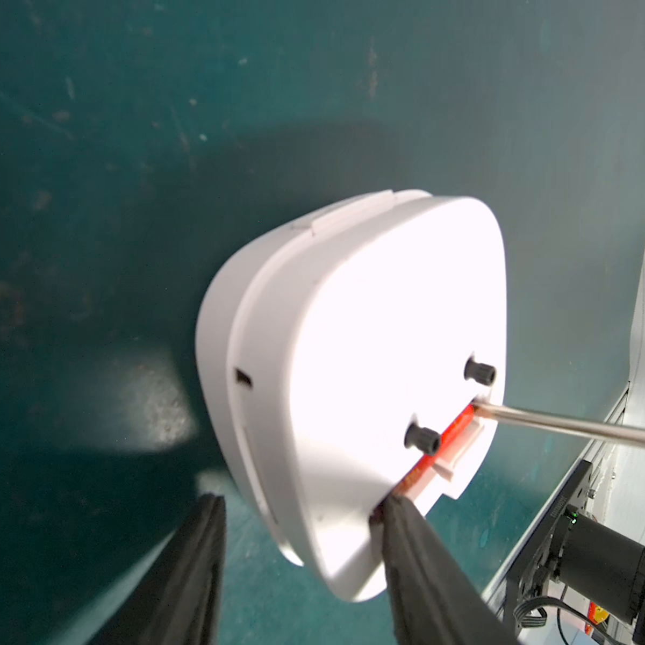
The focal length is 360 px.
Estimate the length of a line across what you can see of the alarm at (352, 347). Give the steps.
Actual span ~ 8.1 cm
Endpoints: (255, 504), (447, 196)
Span in the image = sqrt((447 - 255)**2 + (504 - 196)**2) = 363 px
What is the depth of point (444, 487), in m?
0.112
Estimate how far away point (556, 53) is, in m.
0.197
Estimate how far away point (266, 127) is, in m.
0.093
